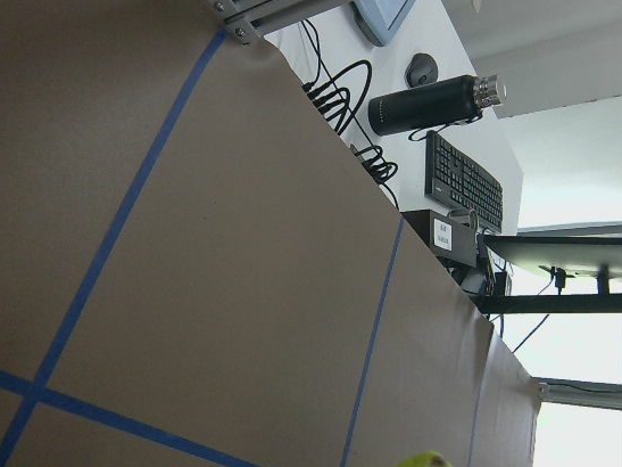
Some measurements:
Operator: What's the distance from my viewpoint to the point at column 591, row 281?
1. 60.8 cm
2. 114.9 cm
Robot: 2
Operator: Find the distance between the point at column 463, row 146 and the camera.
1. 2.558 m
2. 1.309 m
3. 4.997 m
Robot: 2
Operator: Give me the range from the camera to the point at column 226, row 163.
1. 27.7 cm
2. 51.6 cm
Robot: 2
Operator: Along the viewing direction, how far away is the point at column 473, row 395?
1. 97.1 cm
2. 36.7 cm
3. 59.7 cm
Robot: 1
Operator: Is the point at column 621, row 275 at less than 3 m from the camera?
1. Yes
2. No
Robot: 1
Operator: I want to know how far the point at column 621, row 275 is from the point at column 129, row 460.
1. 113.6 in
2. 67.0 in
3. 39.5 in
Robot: 3
